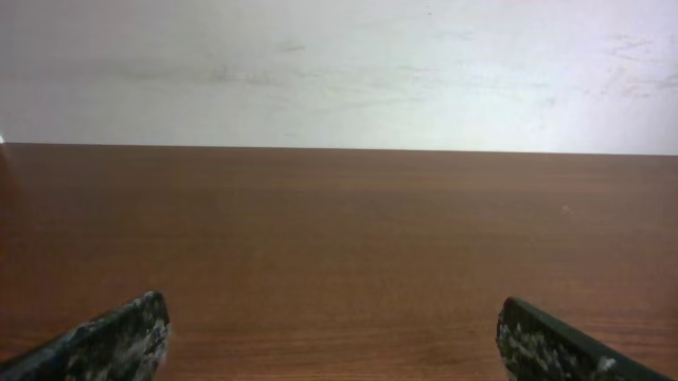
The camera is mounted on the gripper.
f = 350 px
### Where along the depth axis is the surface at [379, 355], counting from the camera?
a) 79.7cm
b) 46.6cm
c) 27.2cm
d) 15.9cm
c)

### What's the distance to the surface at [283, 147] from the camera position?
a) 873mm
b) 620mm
b)

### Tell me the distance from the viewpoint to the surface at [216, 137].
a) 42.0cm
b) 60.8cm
b)

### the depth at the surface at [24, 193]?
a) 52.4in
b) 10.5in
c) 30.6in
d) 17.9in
d)

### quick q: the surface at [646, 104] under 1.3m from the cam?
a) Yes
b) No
a)

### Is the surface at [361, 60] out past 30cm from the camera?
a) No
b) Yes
b)

